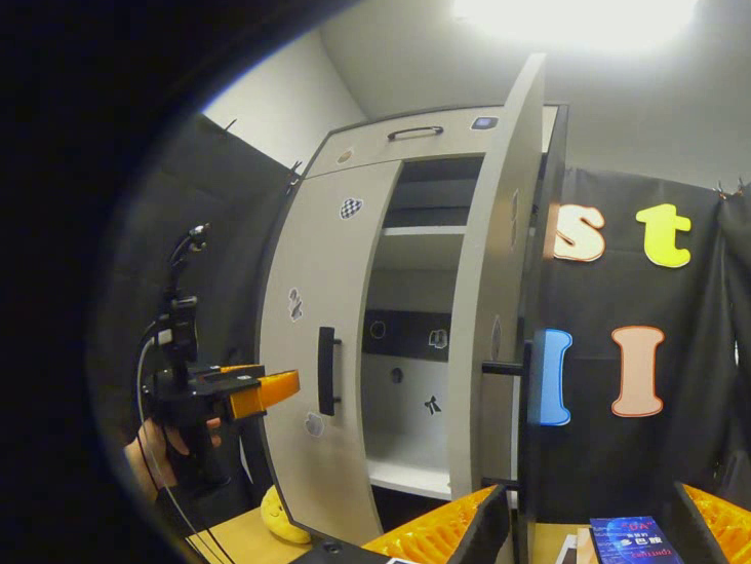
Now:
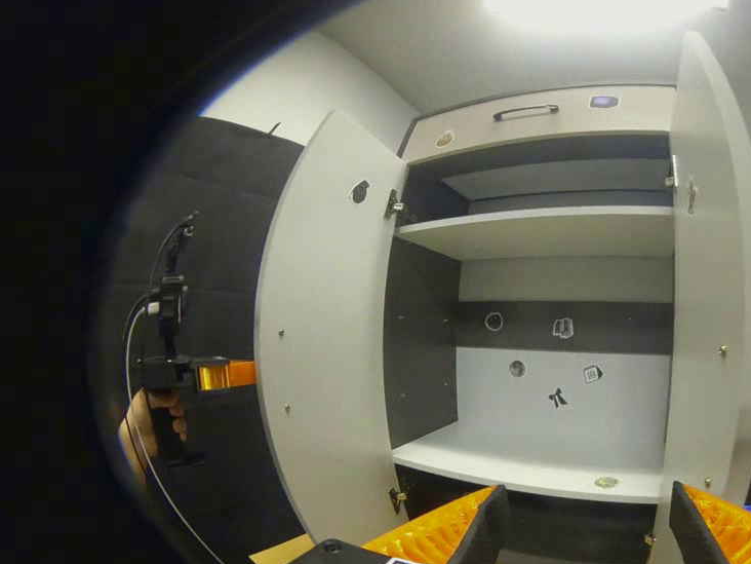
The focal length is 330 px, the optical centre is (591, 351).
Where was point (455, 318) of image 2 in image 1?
hidden
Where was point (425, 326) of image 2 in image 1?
hidden
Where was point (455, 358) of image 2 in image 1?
hidden
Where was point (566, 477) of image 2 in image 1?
[423, 478]
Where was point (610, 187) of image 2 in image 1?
hidden
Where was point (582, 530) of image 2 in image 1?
hidden
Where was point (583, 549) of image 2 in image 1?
hidden
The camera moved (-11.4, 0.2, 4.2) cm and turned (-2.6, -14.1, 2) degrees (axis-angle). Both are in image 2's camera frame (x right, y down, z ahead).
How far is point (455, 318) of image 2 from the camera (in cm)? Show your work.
Same point in image 1: hidden, so can't triangulate
Estimated depth ≈ 74.2 cm
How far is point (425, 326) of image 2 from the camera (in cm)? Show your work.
Same point in image 1: hidden, so can't triangulate
Estimated depth ≈ 61.0 cm
